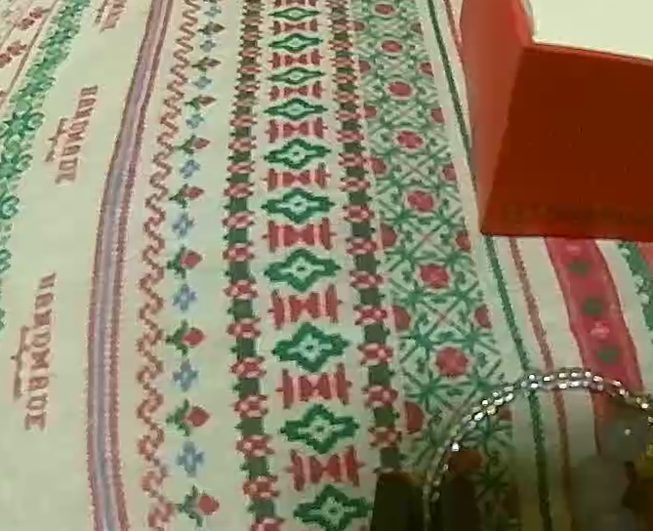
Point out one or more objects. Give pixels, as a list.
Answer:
- clear bead bracelet (544, 393)

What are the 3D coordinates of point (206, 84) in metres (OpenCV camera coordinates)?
(-0.038, -0.056, 0.178)

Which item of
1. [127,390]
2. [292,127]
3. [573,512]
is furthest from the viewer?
[292,127]

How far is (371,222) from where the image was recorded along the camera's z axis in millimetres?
144

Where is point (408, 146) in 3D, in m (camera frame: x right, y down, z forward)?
(0.021, -0.032, 0.160)

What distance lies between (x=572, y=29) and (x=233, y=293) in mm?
107

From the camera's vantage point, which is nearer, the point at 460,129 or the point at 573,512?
the point at 573,512

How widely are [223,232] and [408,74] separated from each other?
0.256 ft

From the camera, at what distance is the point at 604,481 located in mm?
110

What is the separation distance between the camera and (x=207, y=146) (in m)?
0.162

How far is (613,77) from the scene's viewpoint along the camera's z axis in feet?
0.333

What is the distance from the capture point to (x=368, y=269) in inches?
5.39

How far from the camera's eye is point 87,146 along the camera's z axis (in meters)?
0.169

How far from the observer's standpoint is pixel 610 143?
116 millimetres

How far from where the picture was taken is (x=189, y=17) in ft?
0.650

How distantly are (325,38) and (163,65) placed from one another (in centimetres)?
5.3

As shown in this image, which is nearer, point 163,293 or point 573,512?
point 573,512

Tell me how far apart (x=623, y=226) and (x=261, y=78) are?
112mm
